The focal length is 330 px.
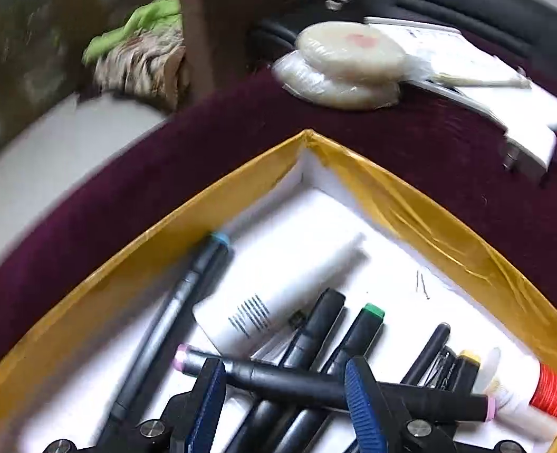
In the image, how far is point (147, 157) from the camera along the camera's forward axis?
0.25m

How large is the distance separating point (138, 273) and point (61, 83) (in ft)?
9.84

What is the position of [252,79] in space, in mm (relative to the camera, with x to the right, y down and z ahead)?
(-26, -154, 313)

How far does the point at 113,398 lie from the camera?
130 mm

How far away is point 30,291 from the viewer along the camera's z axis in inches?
7.26

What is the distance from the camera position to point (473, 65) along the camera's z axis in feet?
1.10

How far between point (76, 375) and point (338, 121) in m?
0.27

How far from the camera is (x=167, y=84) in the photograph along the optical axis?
53.33 inches

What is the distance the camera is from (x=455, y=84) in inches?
11.77

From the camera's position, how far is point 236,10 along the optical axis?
1.03 meters

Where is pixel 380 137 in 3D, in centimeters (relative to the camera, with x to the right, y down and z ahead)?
(8.1, -7.5, 24.9)

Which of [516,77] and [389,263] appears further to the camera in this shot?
[516,77]

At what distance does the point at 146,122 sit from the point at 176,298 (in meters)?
1.79

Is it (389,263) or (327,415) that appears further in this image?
(389,263)

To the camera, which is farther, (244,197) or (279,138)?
(279,138)

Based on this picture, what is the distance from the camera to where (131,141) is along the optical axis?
1.58 metres

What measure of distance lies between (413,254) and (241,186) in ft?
0.34

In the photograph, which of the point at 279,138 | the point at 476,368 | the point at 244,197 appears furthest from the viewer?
the point at 279,138

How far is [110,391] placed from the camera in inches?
5.58

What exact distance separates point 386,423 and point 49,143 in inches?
95.78

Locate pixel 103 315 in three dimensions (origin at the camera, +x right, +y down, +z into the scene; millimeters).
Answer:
(-96, 45, 154)

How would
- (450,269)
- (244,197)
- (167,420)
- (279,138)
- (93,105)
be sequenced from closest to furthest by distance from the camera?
(167,420), (450,269), (244,197), (279,138), (93,105)

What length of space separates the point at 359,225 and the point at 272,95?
16.7 cm
